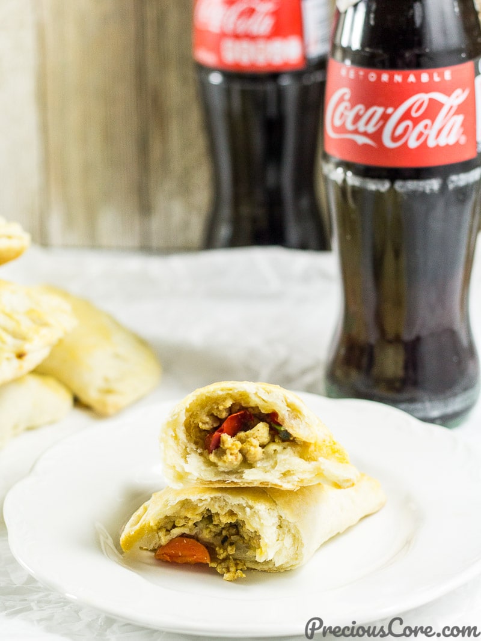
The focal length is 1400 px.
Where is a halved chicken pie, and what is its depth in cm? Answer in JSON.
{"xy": [248, 524], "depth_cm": 49.9}
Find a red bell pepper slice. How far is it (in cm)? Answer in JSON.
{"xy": [229, 428], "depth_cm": 50.2}
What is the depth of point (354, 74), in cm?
57.3
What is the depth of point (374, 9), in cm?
56.5
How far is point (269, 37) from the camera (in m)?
0.735
